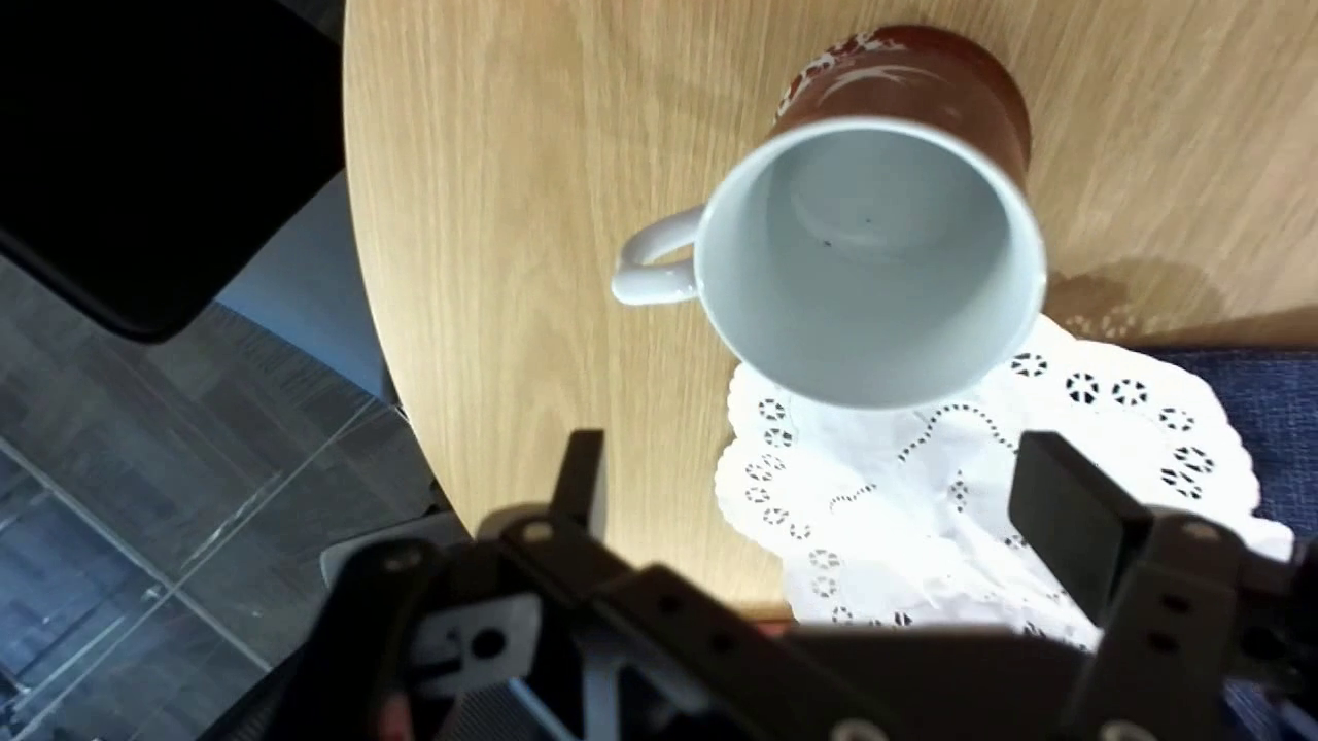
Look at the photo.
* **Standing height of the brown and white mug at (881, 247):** 9 centimetres
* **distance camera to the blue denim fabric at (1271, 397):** 28 centimetres
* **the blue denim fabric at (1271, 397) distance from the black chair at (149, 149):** 58 centimetres
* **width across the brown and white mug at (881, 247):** 9 centimetres
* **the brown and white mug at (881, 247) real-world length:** 13 centimetres
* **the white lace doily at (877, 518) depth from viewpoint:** 35 centimetres
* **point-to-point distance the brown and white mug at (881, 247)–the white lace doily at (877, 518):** 13 centimetres
